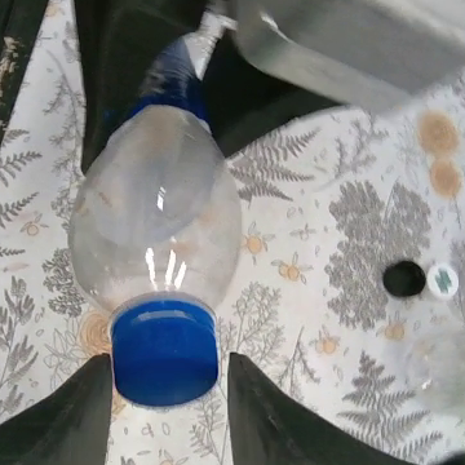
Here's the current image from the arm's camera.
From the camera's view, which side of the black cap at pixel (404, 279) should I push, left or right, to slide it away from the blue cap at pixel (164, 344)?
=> Left
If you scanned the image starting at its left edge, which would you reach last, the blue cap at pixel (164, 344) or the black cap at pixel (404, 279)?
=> The black cap
